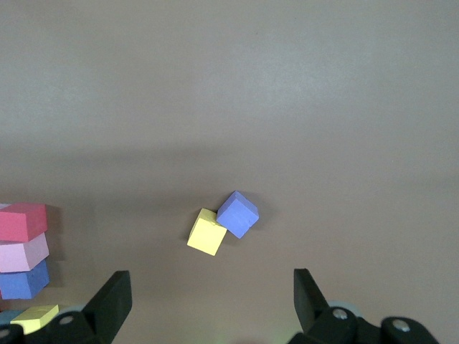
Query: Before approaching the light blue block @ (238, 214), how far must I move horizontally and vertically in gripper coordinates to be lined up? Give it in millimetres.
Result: It's 28 mm right and 60 mm down in the gripper's frame.
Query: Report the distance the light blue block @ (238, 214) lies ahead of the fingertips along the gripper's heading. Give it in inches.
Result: Roughly 14.0 in ahead of the tips.
